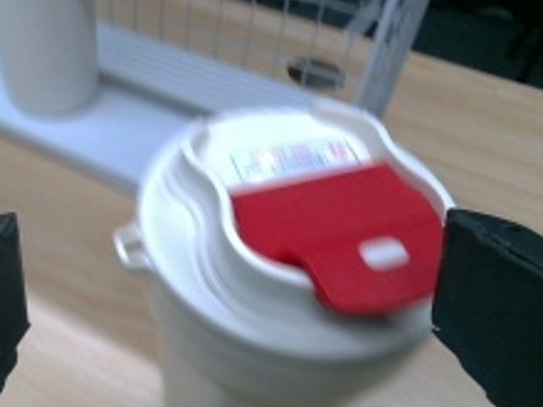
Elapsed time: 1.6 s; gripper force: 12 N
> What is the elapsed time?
The elapsed time is 1.6 s.
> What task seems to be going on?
The gripper seems to be reaching for or handling a white lidded container on a wooden surface.
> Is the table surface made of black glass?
No, the surface is light brown and looks like wood.
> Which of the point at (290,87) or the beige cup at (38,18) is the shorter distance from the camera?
The beige cup at (38,18).
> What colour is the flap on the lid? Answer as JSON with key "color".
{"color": "red"}
